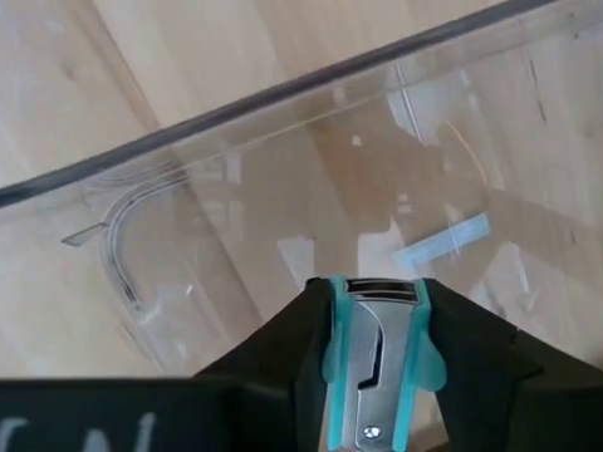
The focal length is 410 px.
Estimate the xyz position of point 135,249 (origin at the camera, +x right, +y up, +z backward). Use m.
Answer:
(-0.061, -0.009, -0.157)

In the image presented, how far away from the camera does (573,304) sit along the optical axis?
166mm

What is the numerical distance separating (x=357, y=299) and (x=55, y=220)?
0.399ft

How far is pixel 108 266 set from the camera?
0.526 feet

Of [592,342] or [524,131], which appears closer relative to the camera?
[524,131]

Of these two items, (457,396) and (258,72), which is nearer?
(457,396)

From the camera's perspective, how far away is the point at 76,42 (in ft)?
0.458

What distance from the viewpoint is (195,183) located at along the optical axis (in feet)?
0.496

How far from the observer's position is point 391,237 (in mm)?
157

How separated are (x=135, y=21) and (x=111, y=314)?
4.20 inches

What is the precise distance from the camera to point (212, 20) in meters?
0.138

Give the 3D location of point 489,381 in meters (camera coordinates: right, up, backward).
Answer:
(0.031, -0.026, -0.065)

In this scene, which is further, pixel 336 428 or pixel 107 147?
pixel 107 147

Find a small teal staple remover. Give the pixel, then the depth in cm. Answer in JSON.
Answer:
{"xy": [369, 345], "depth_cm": 9.1}

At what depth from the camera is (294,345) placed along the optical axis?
69mm

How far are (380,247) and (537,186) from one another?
0.220ft

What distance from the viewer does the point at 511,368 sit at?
0.192ft

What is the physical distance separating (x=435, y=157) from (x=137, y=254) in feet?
0.383
